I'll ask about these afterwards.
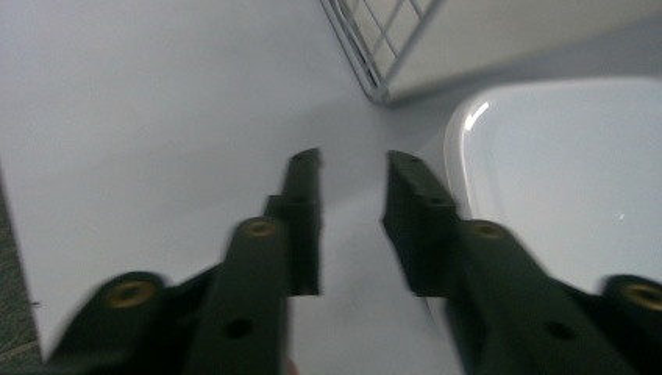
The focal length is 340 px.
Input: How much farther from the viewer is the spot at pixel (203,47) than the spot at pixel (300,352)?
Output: Roughly 2.6 cm.
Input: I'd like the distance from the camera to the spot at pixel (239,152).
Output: That's 16.6 cm.
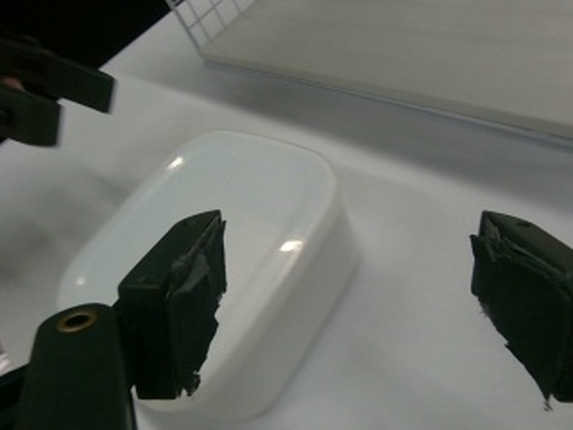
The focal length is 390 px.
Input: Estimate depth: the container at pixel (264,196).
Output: Maybe 18.0 cm.
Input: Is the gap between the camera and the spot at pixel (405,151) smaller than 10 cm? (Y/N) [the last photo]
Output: N.
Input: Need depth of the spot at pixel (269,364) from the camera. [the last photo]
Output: I'd estimate 18.7 cm.
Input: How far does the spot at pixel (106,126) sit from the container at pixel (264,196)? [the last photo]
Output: I'd say 29.9 cm.
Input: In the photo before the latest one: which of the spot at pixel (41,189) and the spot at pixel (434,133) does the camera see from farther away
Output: I think the spot at pixel (434,133).
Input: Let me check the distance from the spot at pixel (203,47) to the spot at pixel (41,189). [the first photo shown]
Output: Straight line: 9.9 cm.
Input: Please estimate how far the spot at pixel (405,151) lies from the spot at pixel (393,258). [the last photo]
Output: About 7.8 cm apart.
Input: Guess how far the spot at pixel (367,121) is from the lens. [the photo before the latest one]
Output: Close to 18.4 cm.
